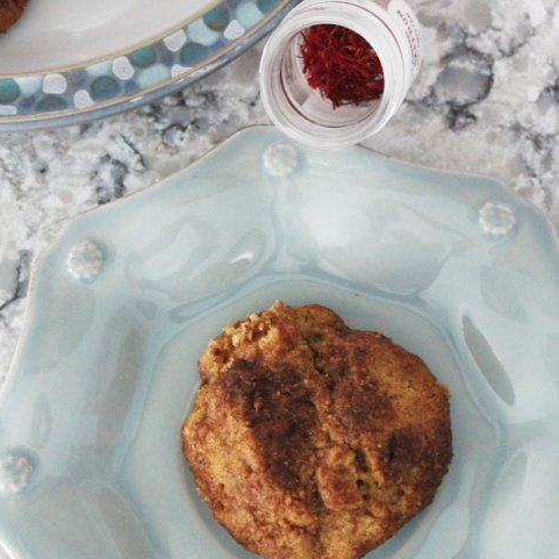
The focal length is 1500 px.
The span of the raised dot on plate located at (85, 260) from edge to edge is 11 mm.
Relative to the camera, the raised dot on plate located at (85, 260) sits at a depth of 438 mm.
